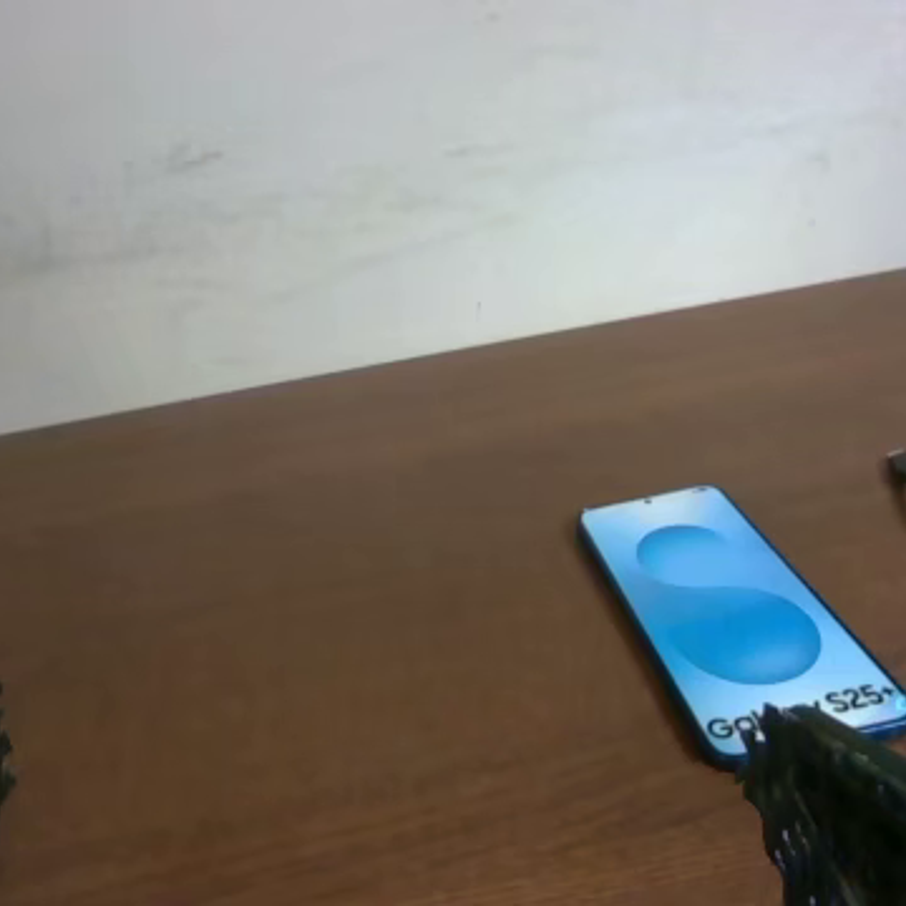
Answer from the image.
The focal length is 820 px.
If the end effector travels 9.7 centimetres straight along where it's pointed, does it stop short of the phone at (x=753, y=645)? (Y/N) Y
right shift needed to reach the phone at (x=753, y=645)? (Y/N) Y
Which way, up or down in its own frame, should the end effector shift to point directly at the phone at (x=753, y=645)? down
